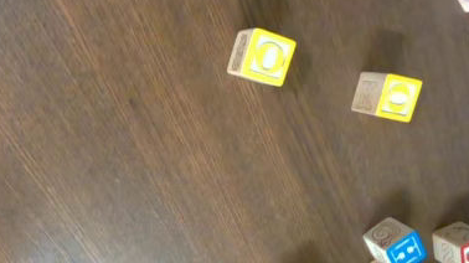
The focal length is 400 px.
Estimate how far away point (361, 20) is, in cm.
29.8
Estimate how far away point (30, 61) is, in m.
0.26
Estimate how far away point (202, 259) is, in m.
0.32
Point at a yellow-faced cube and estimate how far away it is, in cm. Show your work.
Position in the image: (262, 55)
Endpoints: (233, 47), (288, 65)
Size in pixels = sqrt((288 - 233)^2 + (65 - 47)^2) = 58 px
Real size ≈ 3.9 cm
Depth = focal length * real size / size in pixels = 400 * 3.9 / 58 = 26.9 cm
